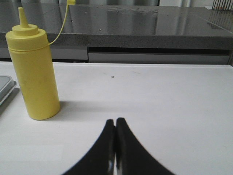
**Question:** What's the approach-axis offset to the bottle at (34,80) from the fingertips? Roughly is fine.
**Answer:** 18 cm.

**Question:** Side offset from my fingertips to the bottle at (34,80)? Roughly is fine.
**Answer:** 14 cm left.

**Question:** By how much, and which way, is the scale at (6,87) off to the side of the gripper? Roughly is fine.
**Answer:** 24 cm left.

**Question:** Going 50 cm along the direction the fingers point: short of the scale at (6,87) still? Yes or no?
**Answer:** No.

